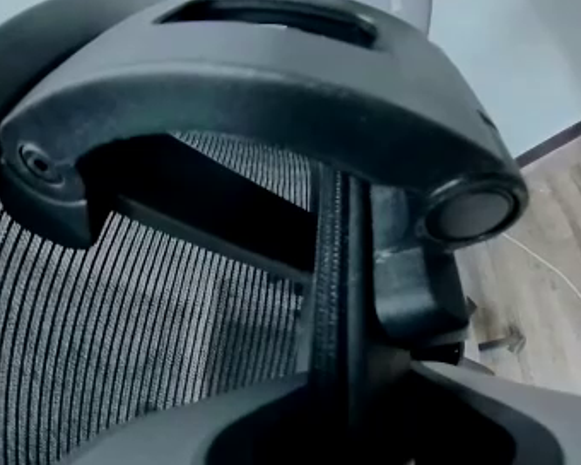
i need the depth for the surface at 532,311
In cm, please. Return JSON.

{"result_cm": 57.6}

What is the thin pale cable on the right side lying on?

The thin pale cable is lying on the wood-look floor.

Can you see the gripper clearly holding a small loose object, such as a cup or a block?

No, no small loose object can be seen held in the gripper.

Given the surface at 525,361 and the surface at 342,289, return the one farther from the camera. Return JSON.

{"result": "surface at 525,361"}

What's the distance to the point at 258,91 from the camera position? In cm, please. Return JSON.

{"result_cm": 4.8}

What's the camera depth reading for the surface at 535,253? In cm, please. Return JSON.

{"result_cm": 61.8}

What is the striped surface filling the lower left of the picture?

It is a dark mesh fabric with narrow stripes, like the mesh of an office chair.

